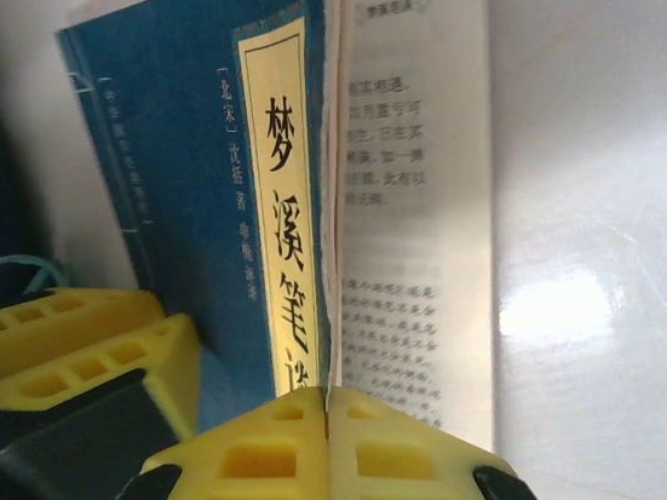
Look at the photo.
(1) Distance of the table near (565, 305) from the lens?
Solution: About 12.9 centimeters.
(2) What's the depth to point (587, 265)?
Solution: About 12.2 centimeters.
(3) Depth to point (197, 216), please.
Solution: About 14.9 centimeters.
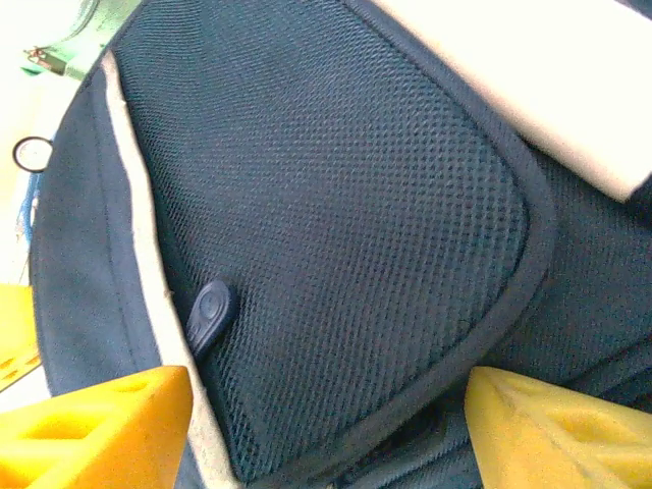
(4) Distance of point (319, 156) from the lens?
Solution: About 11.3 centimeters.
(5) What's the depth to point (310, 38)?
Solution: About 12.8 centimeters.
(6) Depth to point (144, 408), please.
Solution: About 7.3 centimeters.
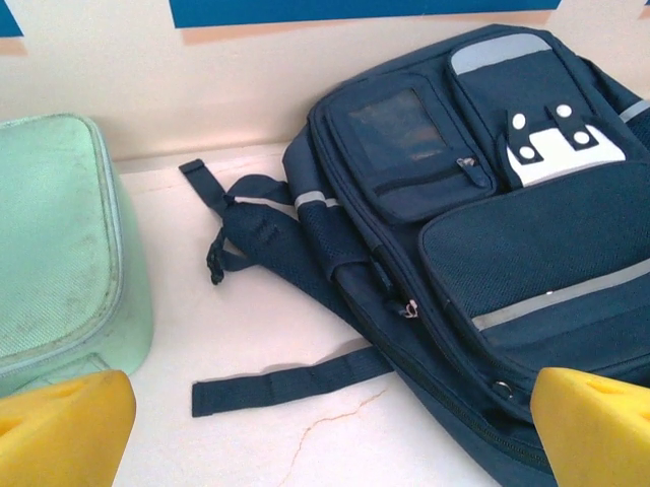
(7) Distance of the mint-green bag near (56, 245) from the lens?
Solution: About 26.6 centimeters.
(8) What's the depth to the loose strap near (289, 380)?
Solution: About 31.2 centimeters.
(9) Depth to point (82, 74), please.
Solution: About 37.1 centimeters.
